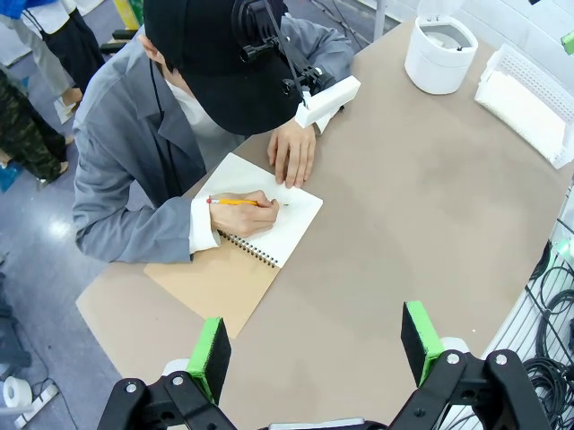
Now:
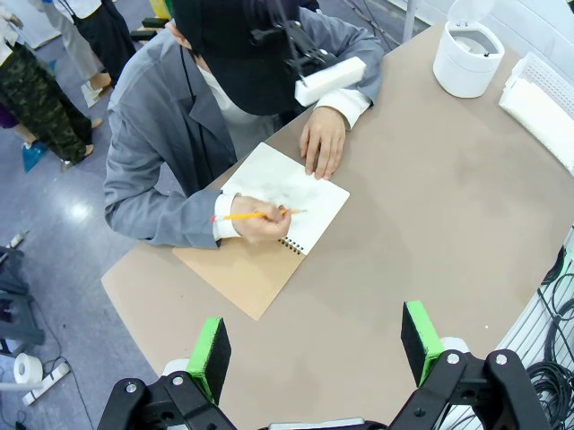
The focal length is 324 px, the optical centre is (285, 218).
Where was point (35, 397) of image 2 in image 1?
[26, 420]
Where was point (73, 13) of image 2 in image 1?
[41, 29]
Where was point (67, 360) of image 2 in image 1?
[55, 381]
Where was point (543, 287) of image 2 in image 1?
[530, 282]
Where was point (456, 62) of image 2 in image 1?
[428, 58]
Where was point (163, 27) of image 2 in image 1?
[131, 39]
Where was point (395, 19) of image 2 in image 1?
[365, 18]
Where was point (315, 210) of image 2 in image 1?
[288, 219]
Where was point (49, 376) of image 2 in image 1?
[39, 399]
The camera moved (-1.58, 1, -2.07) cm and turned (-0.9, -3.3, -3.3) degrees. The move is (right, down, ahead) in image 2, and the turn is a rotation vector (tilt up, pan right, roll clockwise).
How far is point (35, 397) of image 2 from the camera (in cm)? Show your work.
Same point in image 1: (26, 420)
Lens distortion: too large to triangulate
Depth: about 122.6 cm
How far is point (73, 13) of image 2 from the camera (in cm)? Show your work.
Same point in image 1: (41, 29)
Lens distortion: too large to triangulate
Depth: about 108.5 cm
